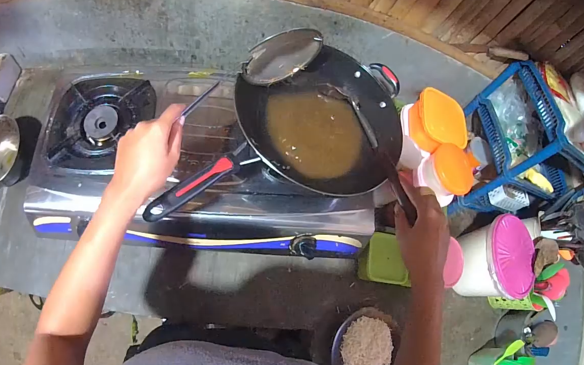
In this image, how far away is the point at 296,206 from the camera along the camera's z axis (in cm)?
61.6

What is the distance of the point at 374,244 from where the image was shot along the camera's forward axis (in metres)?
0.653

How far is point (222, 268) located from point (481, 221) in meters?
0.835

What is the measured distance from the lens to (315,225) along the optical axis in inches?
23.90

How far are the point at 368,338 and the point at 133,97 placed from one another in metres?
0.726

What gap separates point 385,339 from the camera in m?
0.638

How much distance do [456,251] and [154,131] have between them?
0.645m

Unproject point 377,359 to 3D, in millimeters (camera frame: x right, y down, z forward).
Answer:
(212, 394, 619)

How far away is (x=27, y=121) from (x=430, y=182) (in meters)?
1.036

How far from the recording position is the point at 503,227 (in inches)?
25.47

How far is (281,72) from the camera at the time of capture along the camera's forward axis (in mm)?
557

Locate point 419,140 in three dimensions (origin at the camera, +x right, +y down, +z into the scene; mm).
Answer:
(320, -112, 735)

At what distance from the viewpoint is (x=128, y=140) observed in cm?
33.5

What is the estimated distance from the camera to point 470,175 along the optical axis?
2.282ft

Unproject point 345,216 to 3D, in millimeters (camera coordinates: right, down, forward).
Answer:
(108, 67, 620)

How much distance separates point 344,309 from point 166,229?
0.431 meters

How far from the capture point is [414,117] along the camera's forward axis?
0.753 meters
